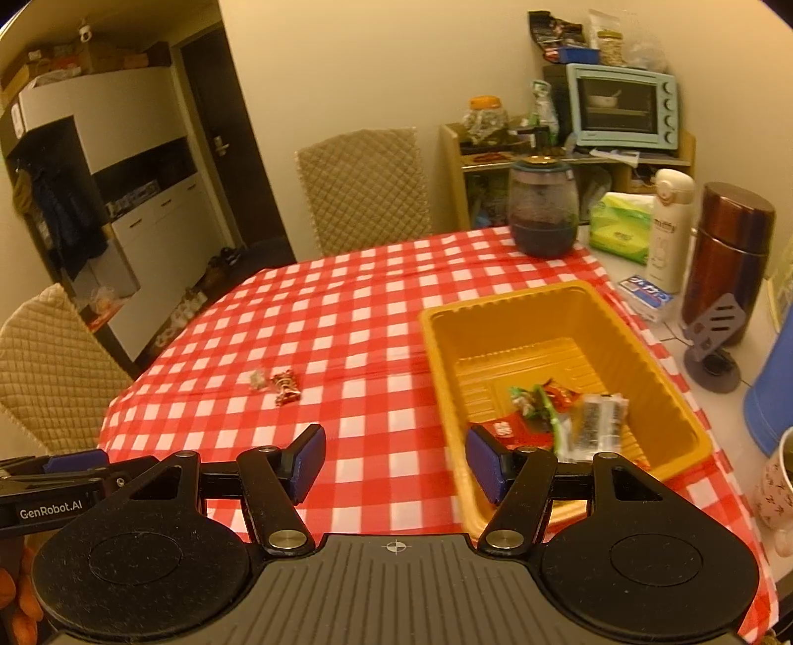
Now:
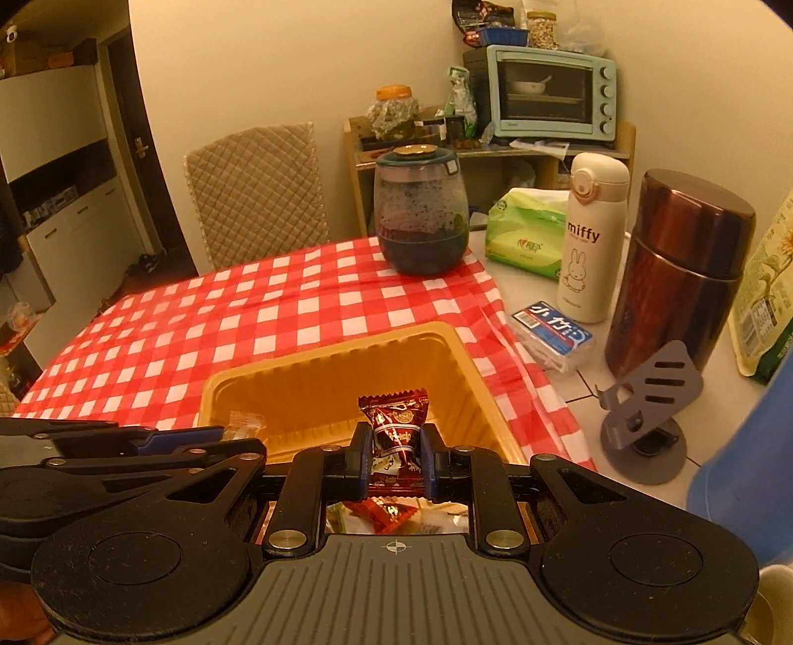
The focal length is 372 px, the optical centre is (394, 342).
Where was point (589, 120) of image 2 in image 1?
[655, 131]
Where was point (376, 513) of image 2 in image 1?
[556, 394]
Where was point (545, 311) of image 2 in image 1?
[640, 281]
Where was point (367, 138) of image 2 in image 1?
[463, 143]
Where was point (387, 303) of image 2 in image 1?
[522, 275]
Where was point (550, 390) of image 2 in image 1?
[649, 332]
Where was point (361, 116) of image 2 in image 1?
[456, 123]
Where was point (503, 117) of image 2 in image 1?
[584, 128]
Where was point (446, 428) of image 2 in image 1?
[587, 351]
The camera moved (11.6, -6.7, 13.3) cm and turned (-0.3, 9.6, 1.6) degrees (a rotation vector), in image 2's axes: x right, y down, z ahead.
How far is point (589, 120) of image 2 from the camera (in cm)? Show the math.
Same point in image 1: (655, 131)
Lens distortion: too large to triangulate
Depth by eye ≈ 90.5 cm
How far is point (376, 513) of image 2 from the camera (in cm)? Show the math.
Same point in image 1: (556, 394)
Lens distortion: too large to triangulate
Depth by eye ≈ 23.1 cm
